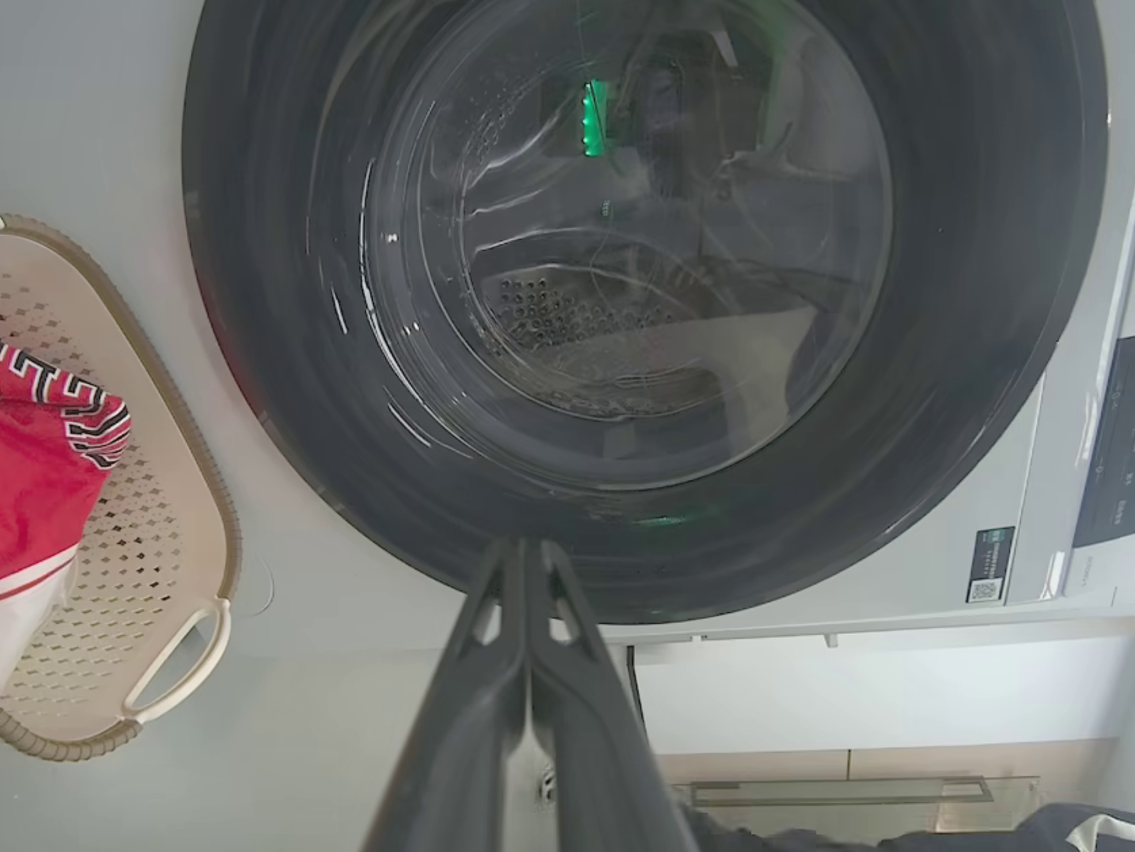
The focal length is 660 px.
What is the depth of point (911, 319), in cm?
32.7
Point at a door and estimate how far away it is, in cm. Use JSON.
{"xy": [296, 307], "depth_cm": 33.9}
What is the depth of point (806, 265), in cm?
34.1
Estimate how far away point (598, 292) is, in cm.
37.1
